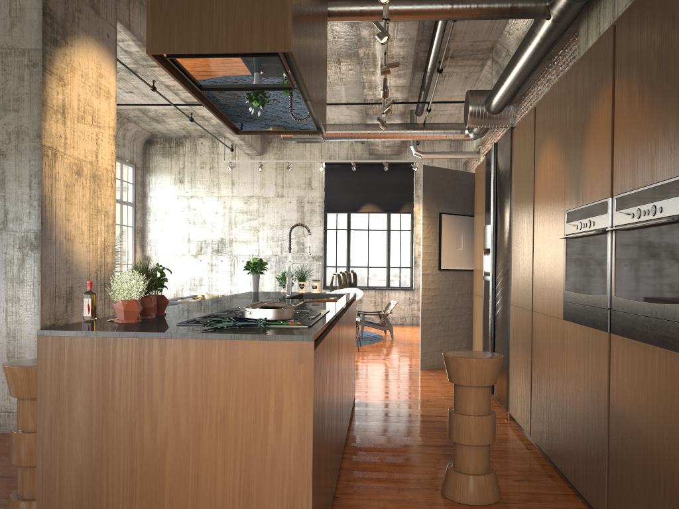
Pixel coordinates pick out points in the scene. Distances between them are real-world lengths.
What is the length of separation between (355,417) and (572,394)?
256 centimetres

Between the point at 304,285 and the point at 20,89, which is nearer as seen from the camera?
the point at 20,89

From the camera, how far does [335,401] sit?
381cm

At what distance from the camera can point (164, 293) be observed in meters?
16.7

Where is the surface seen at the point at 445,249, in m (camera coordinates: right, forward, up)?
(1.66, 9.19, 0.37)

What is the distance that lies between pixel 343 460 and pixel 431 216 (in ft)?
16.7

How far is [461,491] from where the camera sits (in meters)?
3.90

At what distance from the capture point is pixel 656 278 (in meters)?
2.87

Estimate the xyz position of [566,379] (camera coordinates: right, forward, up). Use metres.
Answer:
(1.63, 4.21, -0.76)

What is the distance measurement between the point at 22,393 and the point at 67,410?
973mm

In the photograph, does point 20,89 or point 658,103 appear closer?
point 658,103

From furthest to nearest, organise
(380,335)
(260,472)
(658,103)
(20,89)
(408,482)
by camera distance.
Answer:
(380,335), (20,89), (408,482), (658,103), (260,472)

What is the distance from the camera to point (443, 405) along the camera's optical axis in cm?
668

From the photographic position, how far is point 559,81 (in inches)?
176

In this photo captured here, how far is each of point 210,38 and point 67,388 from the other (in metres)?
1.69

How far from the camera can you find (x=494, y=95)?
921 cm

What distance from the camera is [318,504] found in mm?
2831

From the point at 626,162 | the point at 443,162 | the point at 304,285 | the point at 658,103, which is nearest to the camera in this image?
the point at 658,103

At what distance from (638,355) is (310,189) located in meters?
13.8

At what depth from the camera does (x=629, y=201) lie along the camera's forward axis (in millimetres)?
3182

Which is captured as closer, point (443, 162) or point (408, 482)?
point (408, 482)

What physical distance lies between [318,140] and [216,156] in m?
5.30

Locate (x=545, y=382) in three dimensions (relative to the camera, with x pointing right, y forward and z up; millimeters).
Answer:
(1665, 4754, -879)
